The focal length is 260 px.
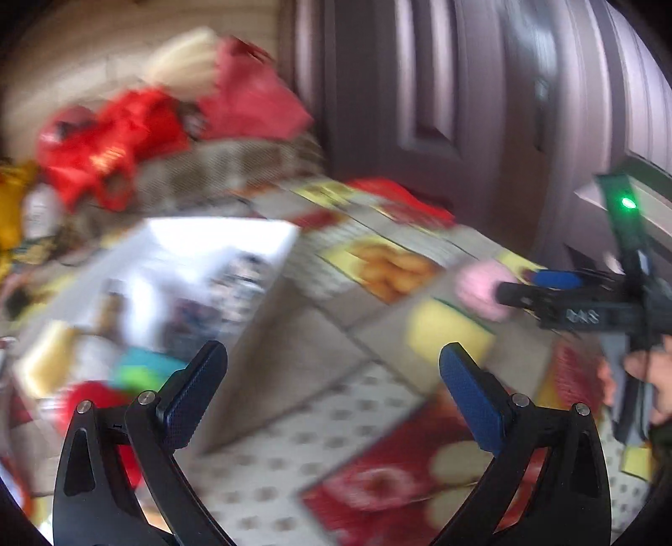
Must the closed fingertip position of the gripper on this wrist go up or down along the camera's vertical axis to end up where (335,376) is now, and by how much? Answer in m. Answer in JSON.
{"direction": "down", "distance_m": 0.037}

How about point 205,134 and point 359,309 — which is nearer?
point 359,309

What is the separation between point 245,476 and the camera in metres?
0.108

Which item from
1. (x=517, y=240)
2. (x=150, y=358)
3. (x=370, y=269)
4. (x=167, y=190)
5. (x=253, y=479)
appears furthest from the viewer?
(x=167, y=190)

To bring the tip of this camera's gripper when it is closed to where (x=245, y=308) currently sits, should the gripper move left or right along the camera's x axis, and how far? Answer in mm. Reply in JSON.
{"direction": "left", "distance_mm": 64}

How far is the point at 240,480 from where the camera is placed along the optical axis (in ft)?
0.345

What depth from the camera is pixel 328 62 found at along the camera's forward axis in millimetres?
589

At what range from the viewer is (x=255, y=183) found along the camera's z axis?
64.0cm

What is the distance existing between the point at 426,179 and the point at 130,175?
787 millimetres

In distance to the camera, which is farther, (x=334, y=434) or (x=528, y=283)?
(x=528, y=283)

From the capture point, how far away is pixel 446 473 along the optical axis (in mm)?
108

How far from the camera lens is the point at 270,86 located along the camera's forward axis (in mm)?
540

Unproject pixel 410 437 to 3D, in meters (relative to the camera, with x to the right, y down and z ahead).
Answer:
(0.048, 0.100, 0.132)

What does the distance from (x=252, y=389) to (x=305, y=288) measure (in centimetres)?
12.5

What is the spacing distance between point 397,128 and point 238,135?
478mm

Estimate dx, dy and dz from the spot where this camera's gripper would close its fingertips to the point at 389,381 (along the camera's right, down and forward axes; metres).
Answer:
(0.040, 0.041, 0.039)

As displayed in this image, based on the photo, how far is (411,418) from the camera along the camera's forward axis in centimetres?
14.4

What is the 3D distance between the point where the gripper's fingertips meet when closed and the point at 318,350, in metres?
0.070

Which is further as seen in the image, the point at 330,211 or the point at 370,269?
the point at 330,211

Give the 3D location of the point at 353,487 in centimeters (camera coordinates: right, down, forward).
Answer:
(1.1, 11.7, 10.6)

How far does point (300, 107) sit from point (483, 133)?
1.561ft

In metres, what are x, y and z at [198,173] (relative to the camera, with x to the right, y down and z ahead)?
(-0.347, -0.261, 0.558)

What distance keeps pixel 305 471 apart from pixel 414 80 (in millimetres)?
862

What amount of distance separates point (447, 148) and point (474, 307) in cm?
57.5

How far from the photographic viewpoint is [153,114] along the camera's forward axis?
16.65 inches

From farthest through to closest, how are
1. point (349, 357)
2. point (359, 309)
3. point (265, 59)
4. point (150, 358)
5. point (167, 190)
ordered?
point (265, 59)
point (167, 190)
point (359, 309)
point (349, 357)
point (150, 358)

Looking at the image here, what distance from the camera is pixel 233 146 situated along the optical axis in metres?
0.569
